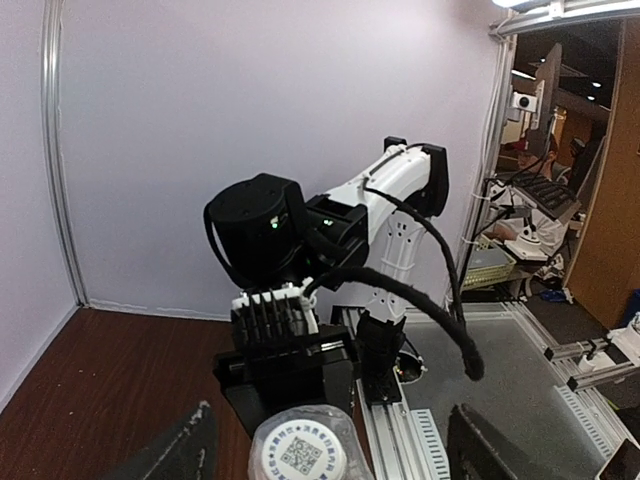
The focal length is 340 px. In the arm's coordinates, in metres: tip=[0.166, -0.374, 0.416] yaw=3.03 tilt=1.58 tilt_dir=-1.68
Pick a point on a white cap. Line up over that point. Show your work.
White cap: pixel (301, 449)
Spot straight below the gripper: (329, 448)
Gap right in the picture ≈ -0.009 m
Gap up in the picture ≈ 0.000 m
Picture right, in the arm's axes = (cos(yaw), sin(yaw)) = (cos(3.03), sin(3.03)) = (-0.994, 0.111)
Picture up, in the arm's axes = (-sin(yaw), cos(yaw)) = (-0.111, -0.994)
Move = gap right · picture right + gap up · picture up = -0.009 · (-0.994, 0.111) + 0.000 · (-0.111, -0.994) = (0.009, -0.001) m
Target = tip + move = (0.166, -0.374) + (0.009, -0.001) = (0.175, -0.375) m
Length of the move = √(0.009² + (-0.001)²) = 0.009 m
Lined up to begin with (within 0.02 m)? 0.009 < 0.02, so yes
